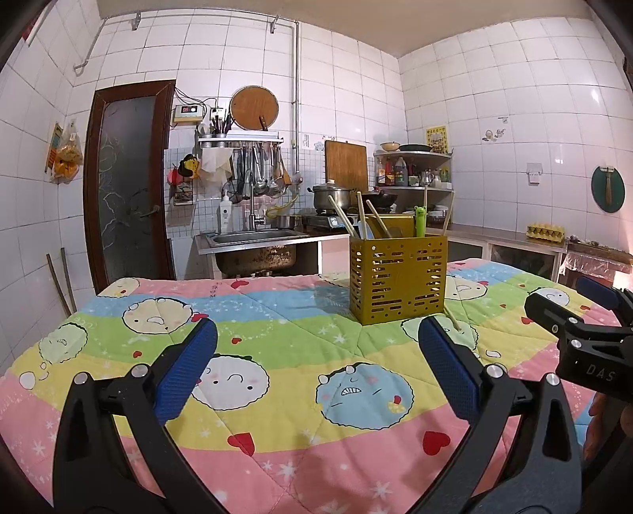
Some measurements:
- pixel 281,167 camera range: 1.65 metres
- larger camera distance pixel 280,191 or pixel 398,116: pixel 398,116
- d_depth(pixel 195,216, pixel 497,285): 1.04 metres
